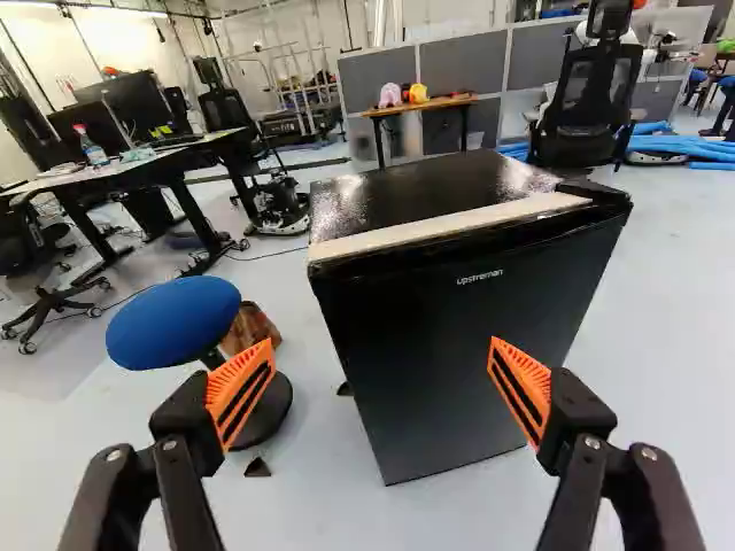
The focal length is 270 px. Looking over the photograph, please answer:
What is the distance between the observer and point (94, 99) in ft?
4.79

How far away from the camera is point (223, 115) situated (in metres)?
2.10

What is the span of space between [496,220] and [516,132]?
10.680 feet

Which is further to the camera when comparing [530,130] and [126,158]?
[530,130]

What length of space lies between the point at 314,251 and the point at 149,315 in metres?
0.51

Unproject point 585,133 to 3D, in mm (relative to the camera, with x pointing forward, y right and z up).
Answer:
(1622, 1238, 925)

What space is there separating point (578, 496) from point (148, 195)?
12.059 feet

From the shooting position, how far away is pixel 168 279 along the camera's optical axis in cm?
205.9

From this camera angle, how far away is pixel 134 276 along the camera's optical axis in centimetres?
219.8

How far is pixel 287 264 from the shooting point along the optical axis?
1.95m

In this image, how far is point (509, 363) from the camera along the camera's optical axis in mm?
151

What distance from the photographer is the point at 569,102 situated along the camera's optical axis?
61.06 inches

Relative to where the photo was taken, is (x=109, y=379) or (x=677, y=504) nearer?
(x=677, y=504)

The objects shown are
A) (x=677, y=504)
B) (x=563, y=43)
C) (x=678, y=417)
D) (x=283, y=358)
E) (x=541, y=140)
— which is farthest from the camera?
(x=563, y=43)

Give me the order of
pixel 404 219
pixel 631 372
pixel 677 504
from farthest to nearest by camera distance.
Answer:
pixel 631 372, pixel 404 219, pixel 677 504

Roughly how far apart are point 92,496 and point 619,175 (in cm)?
348.3

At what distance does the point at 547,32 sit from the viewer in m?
2.36

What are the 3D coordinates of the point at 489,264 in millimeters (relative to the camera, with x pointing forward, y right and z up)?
(387, 156, 32)

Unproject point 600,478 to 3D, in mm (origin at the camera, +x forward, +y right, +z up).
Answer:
(92, 76, -66)

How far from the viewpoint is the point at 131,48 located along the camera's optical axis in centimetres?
470.6

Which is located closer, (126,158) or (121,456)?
(121,456)

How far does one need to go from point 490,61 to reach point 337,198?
298.8cm

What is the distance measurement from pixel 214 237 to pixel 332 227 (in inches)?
78.30
